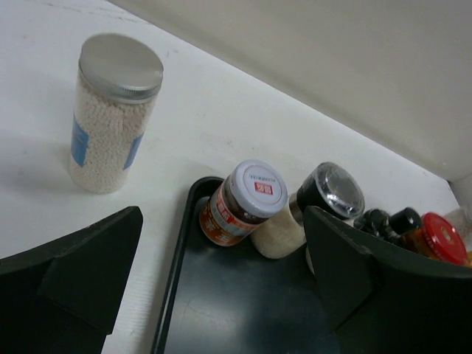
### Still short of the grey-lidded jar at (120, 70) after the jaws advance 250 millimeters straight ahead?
no

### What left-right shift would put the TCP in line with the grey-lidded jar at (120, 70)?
left by 72 millimeters

